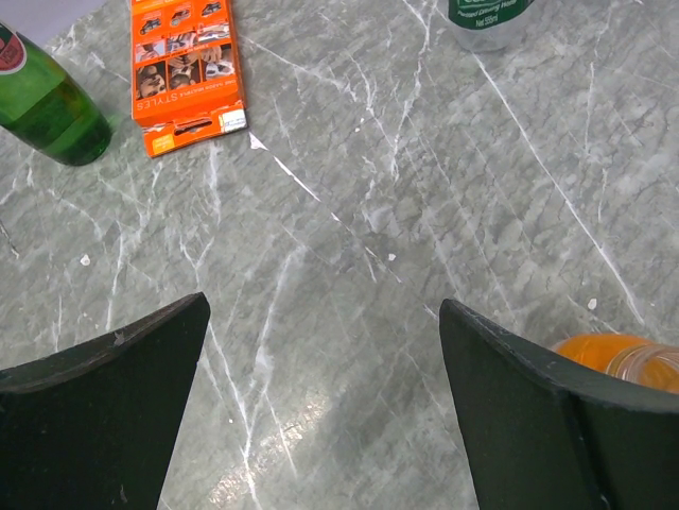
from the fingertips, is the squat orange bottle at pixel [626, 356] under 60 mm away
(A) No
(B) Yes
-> (A)
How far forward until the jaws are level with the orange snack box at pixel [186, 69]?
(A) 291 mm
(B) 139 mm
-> (A)
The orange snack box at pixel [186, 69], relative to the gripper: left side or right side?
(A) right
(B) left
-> (B)
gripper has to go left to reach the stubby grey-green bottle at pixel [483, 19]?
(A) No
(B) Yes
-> (A)
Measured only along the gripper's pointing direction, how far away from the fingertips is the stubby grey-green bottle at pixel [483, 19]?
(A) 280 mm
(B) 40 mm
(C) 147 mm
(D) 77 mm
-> (A)
